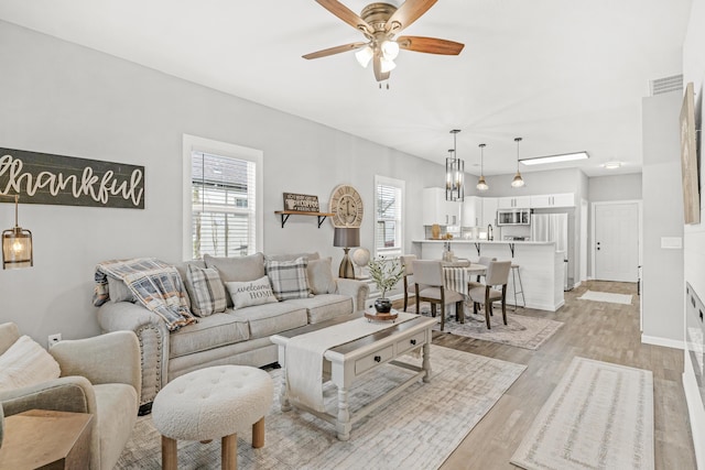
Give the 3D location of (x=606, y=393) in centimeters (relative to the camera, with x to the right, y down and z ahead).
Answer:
(197, 123, 279)

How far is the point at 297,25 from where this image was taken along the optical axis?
2.69 meters

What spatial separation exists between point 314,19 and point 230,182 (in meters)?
2.06

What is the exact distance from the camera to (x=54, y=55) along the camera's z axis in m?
2.84

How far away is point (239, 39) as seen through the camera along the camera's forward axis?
9.39 ft

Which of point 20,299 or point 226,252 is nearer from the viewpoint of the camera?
point 20,299

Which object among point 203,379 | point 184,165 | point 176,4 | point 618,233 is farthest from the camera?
point 618,233

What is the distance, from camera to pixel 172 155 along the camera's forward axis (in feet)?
11.6

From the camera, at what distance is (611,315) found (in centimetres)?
540

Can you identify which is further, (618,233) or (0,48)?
(618,233)

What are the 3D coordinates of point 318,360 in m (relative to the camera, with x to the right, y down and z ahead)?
(-0.21, 0.78, 2.24)

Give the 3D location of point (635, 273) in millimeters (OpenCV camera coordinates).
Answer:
(6824, 931, 8695)

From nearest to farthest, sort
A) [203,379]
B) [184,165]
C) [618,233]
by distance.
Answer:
[203,379], [184,165], [618,233]

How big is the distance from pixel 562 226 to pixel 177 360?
26.2ft

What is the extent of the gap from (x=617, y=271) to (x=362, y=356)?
30.6 feet

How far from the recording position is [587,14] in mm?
2488

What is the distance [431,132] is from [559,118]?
5.50ft

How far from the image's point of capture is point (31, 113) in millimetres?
2744

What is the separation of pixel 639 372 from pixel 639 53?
9.00 ft

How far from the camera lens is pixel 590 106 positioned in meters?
4.25

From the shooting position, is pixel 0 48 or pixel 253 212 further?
pixel 253 212

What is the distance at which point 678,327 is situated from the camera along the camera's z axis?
3.81 m

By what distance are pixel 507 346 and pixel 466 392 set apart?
1379 millimetres
